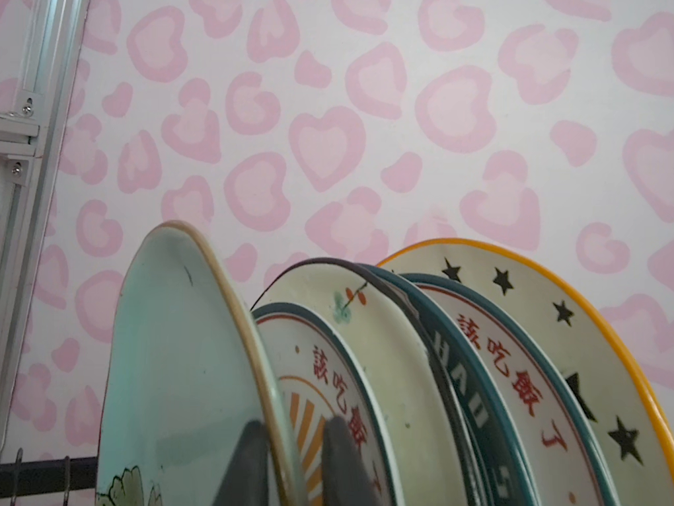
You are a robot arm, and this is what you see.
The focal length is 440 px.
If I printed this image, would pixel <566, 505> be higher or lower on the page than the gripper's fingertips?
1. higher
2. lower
2.
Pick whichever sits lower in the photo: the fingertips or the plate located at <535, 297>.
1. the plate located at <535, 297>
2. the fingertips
2.
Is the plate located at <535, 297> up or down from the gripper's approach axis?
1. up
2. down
2.
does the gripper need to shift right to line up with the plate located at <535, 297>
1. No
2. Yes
2.
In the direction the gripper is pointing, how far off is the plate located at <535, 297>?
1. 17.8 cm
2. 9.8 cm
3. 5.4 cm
2.
